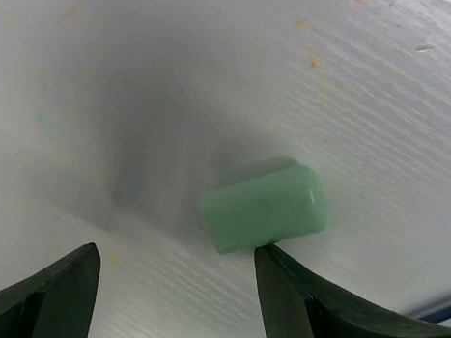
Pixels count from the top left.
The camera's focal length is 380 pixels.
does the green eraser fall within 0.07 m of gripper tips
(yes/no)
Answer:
Yes
